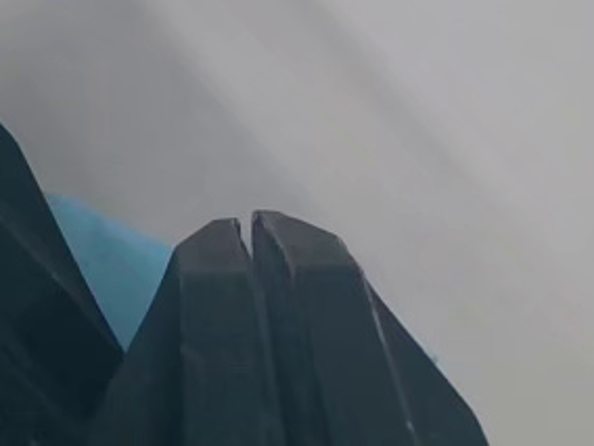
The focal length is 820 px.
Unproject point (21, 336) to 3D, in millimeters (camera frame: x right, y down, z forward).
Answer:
(-25, 10, 74)

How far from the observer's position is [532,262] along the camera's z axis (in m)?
0.15

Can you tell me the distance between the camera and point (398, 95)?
0.15 m

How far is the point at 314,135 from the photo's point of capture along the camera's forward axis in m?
0.14

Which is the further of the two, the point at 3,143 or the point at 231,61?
the point at 231,61

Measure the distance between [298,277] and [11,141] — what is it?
0.103ft

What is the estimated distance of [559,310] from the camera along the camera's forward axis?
0.469ft

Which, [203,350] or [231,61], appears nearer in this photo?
[203,350]

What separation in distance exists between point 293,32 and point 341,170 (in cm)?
2.9

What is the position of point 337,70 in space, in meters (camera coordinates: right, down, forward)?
(0.007, -0.028, 0.151)

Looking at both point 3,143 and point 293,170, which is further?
point 293,170

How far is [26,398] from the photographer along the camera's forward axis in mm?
74

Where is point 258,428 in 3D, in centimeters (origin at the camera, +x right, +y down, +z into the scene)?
(-0.3, 1.5, 6.4)

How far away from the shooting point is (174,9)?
0.14m

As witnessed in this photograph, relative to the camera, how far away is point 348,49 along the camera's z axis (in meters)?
0.15

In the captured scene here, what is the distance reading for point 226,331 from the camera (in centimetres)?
7.2

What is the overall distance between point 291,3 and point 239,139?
0.108 feet

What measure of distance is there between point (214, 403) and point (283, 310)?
0.043ft

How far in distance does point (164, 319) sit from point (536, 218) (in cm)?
9.1

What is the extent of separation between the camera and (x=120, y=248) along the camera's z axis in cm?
11.2
